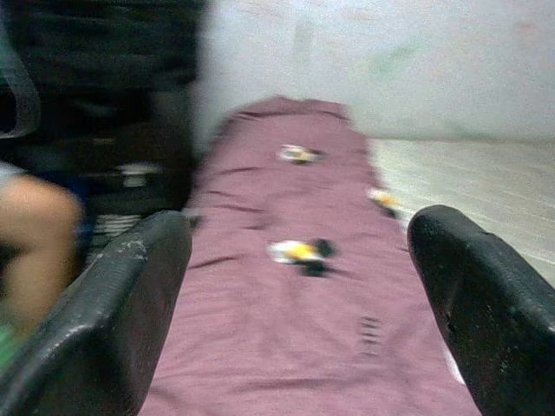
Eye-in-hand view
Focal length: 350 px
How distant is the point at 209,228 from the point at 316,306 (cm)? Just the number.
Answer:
31.2
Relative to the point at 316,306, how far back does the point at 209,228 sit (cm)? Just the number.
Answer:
19.7
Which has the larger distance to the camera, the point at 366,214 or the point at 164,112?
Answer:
point at 164,112
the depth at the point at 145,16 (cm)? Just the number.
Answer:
82.8
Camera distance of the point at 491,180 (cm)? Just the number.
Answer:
103.0
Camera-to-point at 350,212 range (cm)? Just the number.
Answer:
81.6
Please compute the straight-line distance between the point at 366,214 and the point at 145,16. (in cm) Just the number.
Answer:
69.7
